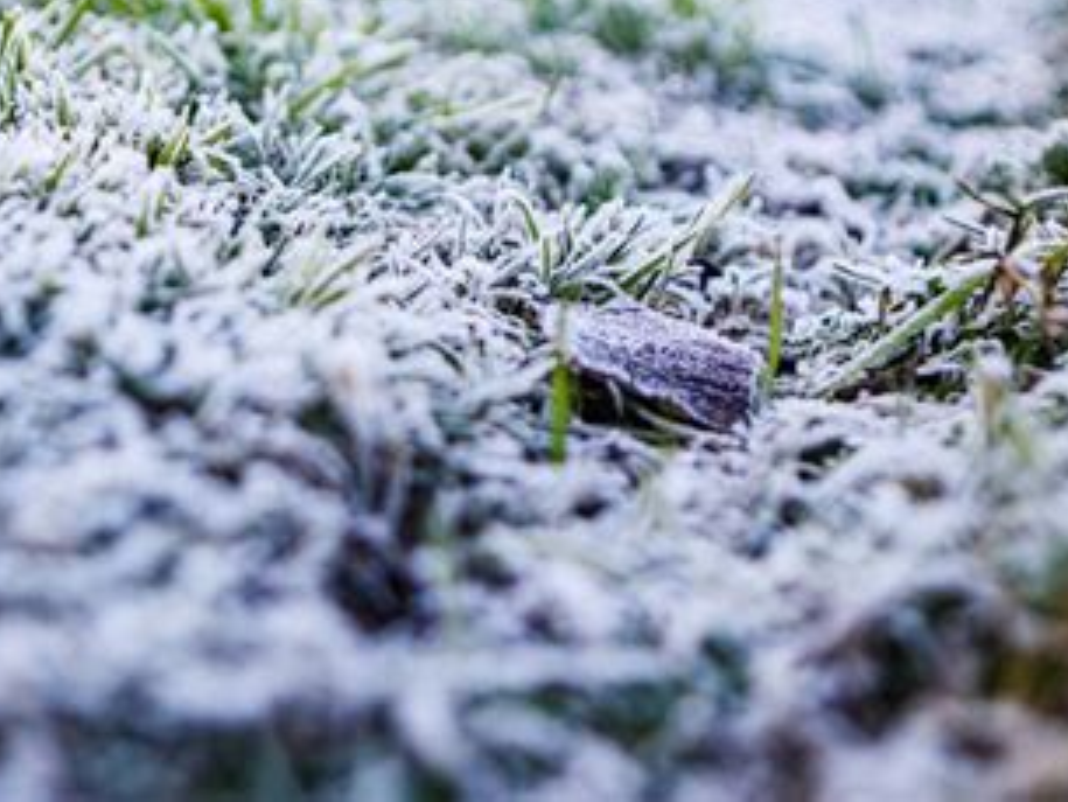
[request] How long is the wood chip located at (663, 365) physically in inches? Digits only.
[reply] 1.8
